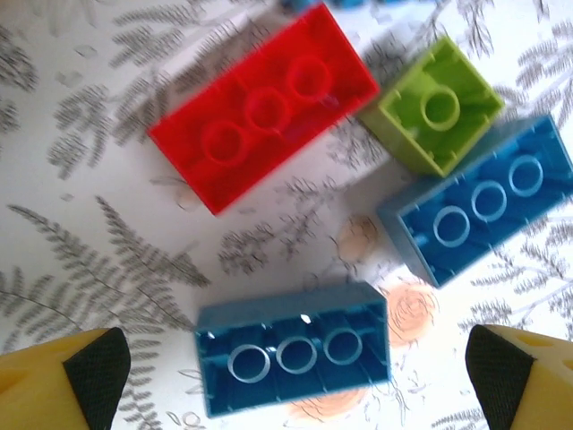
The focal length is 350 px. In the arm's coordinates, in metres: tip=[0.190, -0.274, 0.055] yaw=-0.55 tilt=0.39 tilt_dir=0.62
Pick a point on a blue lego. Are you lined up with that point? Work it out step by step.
Blue lego: pixel (299, 345)
Going straight down, the gripper lands at: (283, 309)
Offset right in the picture ~ 0.005 m
Offset up in the picture ~ -0.012 m
Picture right, in the arm's axes = (cos(yaw), sin(yaw)) = (cos(-0.55), sin(-0.55)) = (0.853, -0.523)
Picture up, in the arm's axes = (-sin(yaw), cos(yaw)) = (0.523, 0.853)
Move = offset right * picture right + offset up * picture up = 0.005 * (0.853, -0.523) + (-0.012) * (0.523, 0.853) = (-0.002, -0.013) m
Target = tip + move = (0.190, -0.274) + (-0.002, -0.013) = (0.188, -0.287) m
Distance to move = sqrt((-0.002)**2 + (-0.013)**2) = 0.013 m
Lined up (within 0.02 m)? 0.013 < 0.02, so yes
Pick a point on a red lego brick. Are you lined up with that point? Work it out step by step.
Red lego brick: pixel (234, 133)
Going straight down, the gripper lands at: (283, 309)
Offset right in the picture ~ -0.015 m
Offset up in the picture ~ 0.057 m
Picture right, in the arm's axes = (cos(yaw), sin(yaw)) = (cos(-0.55), sin(-0.55)) = (0.853, -0.523)
Picture up, in the arm's axes = (-sin(yaw), cos(yaw)) = (0.523, 0.853)
Move = offset right * picture right + offset up * picture up = -0.015 * (0.853, -0.523) + 0.057 * (0.523, 0.853) = (0.017, 0.056) m
Target = tip + move = (0.190, -0.274) + (0.017, 0.056) = (0.207, -0.218) m
Distance to move = sqrt(0.017**2 + 0.056**2) = 0.059 m
Lined up (within 0.02 m)? 0.059 >= 0.02, so no
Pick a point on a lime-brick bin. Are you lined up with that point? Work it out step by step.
Lime-brick bin: pixel (431, 116)
Going straight down, the gripper lands at: (283, 309)
Offset right in the picture ~ 0.052 m
Offset up in the picture ~ 0.065 m
Picture right, in the arm's axes = (cos(yaw), sin(yaw)) = (cos(-0.55), sin(-0.55)) = (0.853, -0.523)
Picture up, in the arm's axes = (-sin(yaw), cos(yaw)) = (0.523, 0.853)
Move = offset right * picture right + offset up * picture up = 0.052 * (0.853, -0.523) + 0.065 * (0.523, 0.853) = (0.078, 0.028) m
Target = tip + move = (0.190, -0.274) + (0.078, 0.028) = (0.268, -0.246) m
Distance to move = sqrt(0.078**2 + 0.028**2) = 0.083 m
Lined up (within 0.02 m)? 0.083 >= 0.02, so no
